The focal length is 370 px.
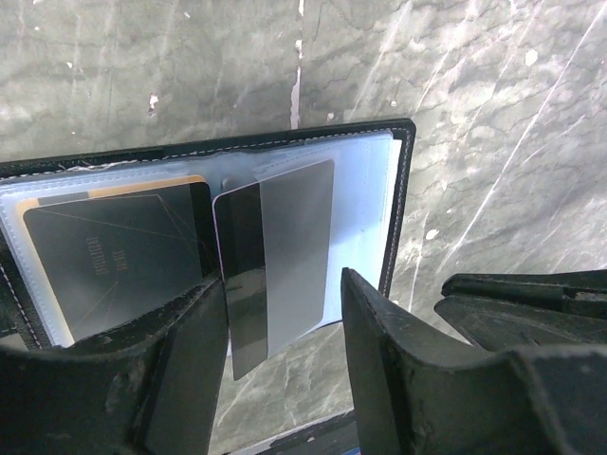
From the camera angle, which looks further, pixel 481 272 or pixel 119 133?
pixel 481 272

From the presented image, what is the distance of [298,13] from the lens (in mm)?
119

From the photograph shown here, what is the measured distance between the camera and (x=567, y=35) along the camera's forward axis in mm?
172

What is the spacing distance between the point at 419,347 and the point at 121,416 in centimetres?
5.4

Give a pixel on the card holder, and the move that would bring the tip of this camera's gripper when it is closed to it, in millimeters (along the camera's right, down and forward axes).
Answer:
(368, 218), offset (28, -24, 19)

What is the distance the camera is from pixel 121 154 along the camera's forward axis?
0.12m

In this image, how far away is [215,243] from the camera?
0.418ft

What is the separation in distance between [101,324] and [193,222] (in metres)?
0.05

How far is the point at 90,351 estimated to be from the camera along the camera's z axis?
0.07 meters

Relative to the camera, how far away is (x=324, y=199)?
14.8 centimetres

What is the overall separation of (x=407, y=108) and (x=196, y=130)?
8.7 cm

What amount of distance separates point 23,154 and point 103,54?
38 millimetres

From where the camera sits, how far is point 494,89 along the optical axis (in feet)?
0.56

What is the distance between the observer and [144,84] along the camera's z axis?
11.1 centimetres

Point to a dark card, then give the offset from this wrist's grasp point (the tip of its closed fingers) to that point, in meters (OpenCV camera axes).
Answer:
[114, 261], offset (-0.060, -0.009, -0.033)

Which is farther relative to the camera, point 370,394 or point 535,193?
point 535,193

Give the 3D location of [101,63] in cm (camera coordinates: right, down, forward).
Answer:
(-5.7, -4.7, 10.4)

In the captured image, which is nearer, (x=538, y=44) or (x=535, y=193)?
(x=538, y=44)

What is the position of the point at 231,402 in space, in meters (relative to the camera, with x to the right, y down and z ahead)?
(-0.039, 0.095, 0.204)
